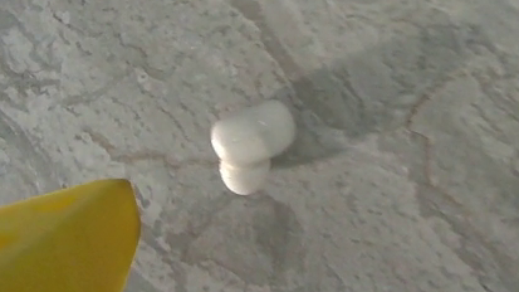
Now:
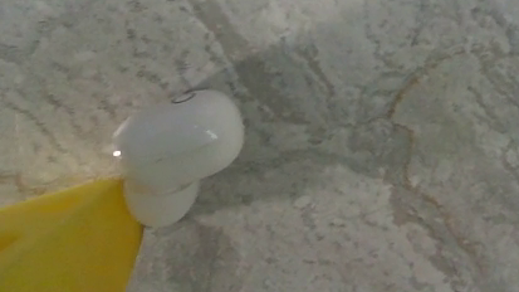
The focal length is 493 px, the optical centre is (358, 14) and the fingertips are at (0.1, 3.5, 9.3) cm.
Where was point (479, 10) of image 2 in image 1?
[472, 41]
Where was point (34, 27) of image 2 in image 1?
[173, 58]
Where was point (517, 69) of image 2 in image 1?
[513, 89]
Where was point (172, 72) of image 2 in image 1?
[253, 88]
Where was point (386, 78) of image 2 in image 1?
[402, 95]
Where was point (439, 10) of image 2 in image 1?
[439, 42]
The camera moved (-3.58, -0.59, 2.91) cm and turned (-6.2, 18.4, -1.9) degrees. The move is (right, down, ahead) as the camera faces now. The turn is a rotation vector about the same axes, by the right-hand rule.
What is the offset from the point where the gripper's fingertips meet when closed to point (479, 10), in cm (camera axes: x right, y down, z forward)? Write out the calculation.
Same point in image 1: (472, 41)
Lens distortion: small
With the camera's turn undone = (472, 41) rotated by (6.2, -18.4, 1.9) degrees = (311, -12)
Disparity in x = 311 - 479 = -168 px
Pixels from centre = 311 - 358 = -47 px
Depth = (focal length * move right - pixels from centre * move ahead) / disparity = (493 * (-3.58) - (-47) * 2.91) / (-168) = (-1764.94 - (-136.77)) / (-168) = -1628.17 / (-168) = 9.7 cm
Right of the camera = (x - centre x) * depth / focal length = (479 - 358) * 9.7 / 493 = 2.4 cm
Down from the camera = (y - centre y) * depth / focal length = (10 - 14) * 9.7 / 493 = -0.1 cm
From the fingertips = (right, down, depth) - fingertips = (2.4, -0.1, 9.7) - (0.1, 3.5, 9.3) = (2.3, -3.6, 0.4) cm
Between the fingers? no
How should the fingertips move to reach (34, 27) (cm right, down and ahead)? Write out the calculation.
Same point in image 1: (173, 58)
Lens distortion: small
With the camera's turn undone = (173, 58) rotated by (6.2, -18.4, 1.9) degrees = (-40, -3)
Disparity in x = -40 - 34 = -74 px
Pixels from centre = -40 - 358 = -398 px
Depth = (focal length * move right - pixels from centre * move ahead) / disparity = (493 * (-3.58) - (-398) * 2.91) / (-74) = (-1764.94 - (-1158.18)) / (-74) = -606.76 / (-74) = 8.2 cm
Right of the camera = (x - centre x) * depth / focal length = (34 - 358) * 8.2 / 493 = -5.4 cm
Down from the camera = (y - centre y) * depth / focal length = (27 - 14) * 8.2 / 493 = 0.2 cm
From the fingertips = (right, down, depth) - fingertips = (-5.4, 0.2, 8.2) - (0.1, 3.5, 9.3) = (-5.5, -3.3, -1.1) cm
Between the fingers? no
